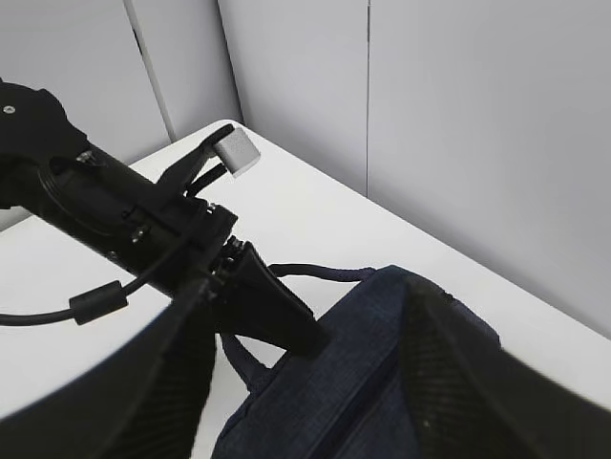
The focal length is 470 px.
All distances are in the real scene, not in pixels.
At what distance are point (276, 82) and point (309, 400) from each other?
595 mm

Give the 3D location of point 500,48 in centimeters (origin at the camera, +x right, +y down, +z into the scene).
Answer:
(17.9, -15.2, 43.9)

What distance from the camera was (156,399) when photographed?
77 mm

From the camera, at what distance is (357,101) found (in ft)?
2.12

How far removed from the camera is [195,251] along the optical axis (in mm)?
294

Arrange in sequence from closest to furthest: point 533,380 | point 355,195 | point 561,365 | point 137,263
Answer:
point 533,380, point 137,263, point 561,365, point 355,195

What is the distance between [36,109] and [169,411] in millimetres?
273

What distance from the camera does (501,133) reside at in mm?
488

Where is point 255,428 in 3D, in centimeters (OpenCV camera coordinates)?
(-3.3, 13.8, 30.1)

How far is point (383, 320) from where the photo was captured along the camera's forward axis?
1.089 ft

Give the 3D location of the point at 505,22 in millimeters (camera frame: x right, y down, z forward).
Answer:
(177, -170, 423)

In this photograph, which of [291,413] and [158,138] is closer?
[291,413]

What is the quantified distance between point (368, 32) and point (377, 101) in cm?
8.9

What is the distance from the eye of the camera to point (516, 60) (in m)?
0.43

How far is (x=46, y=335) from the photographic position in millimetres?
587

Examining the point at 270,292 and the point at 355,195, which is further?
the point at 355,195

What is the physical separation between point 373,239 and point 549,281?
0.22 metres

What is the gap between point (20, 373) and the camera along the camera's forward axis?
0.55 metres

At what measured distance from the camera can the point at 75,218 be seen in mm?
287

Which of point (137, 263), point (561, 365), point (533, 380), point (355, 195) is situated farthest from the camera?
point (355, 195)

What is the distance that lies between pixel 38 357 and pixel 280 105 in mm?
520

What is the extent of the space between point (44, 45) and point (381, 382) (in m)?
0.63

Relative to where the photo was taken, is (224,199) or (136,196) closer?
(136,196)
